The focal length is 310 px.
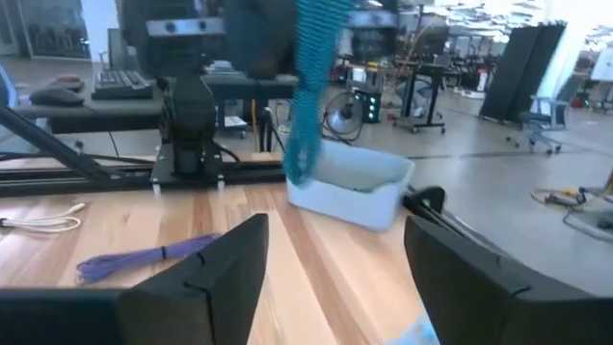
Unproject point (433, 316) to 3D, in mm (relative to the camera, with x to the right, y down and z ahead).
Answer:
(35, 40, 87)

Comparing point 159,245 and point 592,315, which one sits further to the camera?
point 159,245

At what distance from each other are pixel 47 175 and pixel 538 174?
14.057 ft

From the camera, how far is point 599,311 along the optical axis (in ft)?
0.141

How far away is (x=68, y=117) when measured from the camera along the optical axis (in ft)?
2.438

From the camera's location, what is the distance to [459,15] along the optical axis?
5.040 m

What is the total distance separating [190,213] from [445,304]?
1.508ft

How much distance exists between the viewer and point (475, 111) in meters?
5.878

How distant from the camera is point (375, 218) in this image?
473mm

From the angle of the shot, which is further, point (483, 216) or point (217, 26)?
point (483, 216)

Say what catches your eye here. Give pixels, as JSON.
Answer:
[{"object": "cable", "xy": [312, 86]}]

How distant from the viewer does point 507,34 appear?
5.249 m

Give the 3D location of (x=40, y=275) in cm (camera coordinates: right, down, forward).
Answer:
(-28.7, 11.1, 34.0)

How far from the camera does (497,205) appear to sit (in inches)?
106.85

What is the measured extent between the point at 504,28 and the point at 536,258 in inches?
186.00

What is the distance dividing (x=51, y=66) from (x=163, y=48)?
505.3 centimetres

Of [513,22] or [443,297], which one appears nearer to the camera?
[443,297]

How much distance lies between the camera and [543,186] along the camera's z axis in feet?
10.582
